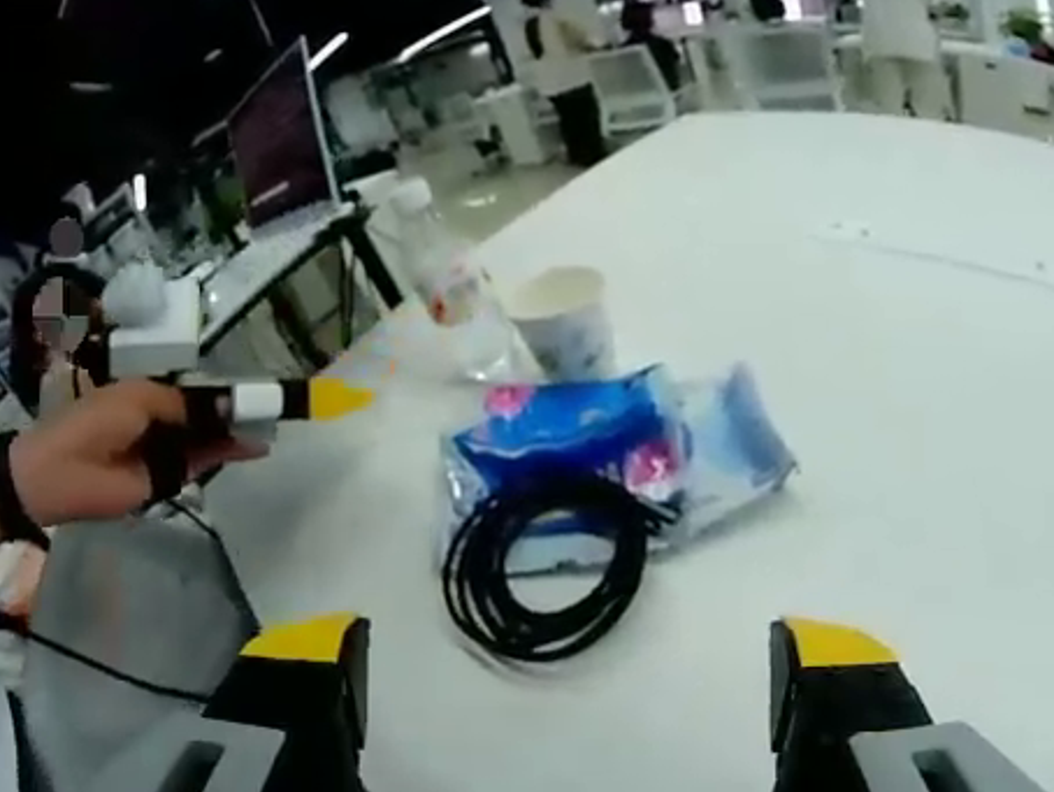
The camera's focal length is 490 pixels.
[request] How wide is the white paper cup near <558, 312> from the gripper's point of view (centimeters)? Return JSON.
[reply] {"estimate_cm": 5.8}
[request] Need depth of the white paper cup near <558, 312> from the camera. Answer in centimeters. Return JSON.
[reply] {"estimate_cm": 31.6}
